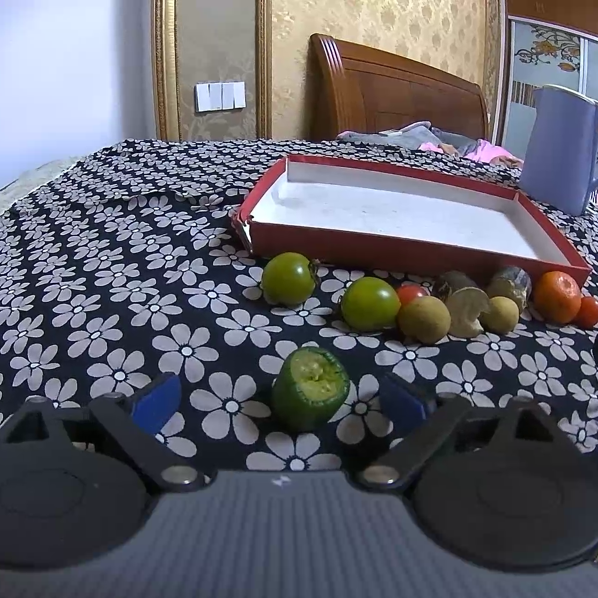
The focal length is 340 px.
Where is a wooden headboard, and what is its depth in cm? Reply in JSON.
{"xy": [369, 90], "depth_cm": 123.1}
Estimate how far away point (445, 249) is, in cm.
23.1
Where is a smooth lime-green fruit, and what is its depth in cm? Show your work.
Position in the image: (369, 304)
Edges: (343, 295), (396, 314)
Apparent size = sqrt((396 - 343)**2 + (314 - 295)**2) = 56 px
True size ~ 3.3 cm
Depth = focal length * true size / apparent size = 340 * 3.3 / 56 = 20.0 cm
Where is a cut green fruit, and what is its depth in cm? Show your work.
Position in the image: (310, 389)
Edges: (279, 418), (336, 357)
Apparent size = sqrt((336 - 279)**2 + (418 - 357)**2) = 83 px
True size ~ 3.6 cm
Depth = focal length * true size / apparent size = 340 * 3.6 / 83 = 14.7 cm
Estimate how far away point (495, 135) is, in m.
2.506
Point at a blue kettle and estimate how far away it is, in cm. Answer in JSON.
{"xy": [558, 167], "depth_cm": 42.9}
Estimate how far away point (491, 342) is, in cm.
18.4
